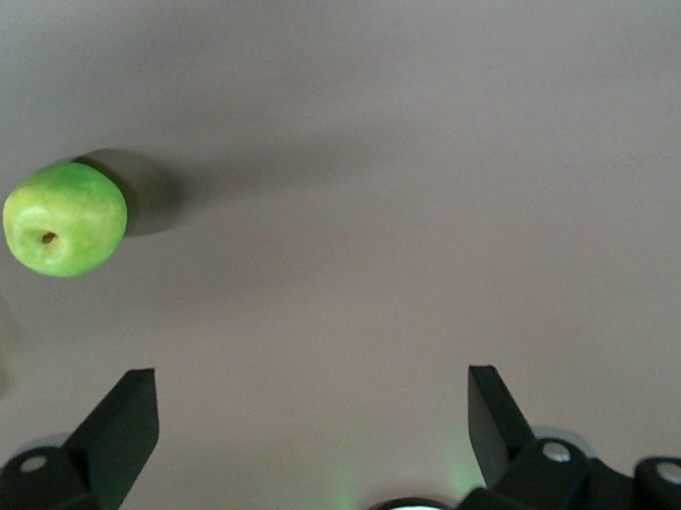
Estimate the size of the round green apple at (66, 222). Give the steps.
Real size ≈ 7.9 cm
Endpoints: (41, 171), (90, 270)
Size in the image = √((90 − 41)² + (270 − 171)²) = 110 px
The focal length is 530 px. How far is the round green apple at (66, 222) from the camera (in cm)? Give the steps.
Depth = focal length × real size ÷ size in the image = 530 × 7.9 ÷ 110 = 38.1 cm
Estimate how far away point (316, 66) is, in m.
0.388
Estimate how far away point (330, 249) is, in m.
0.458
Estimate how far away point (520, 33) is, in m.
0.382
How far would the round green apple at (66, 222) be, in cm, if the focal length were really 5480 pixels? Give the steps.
Depth = focal length × real size ÷ size in the image = 5480 × 7.9 ÷ 110 = 393.6 cm
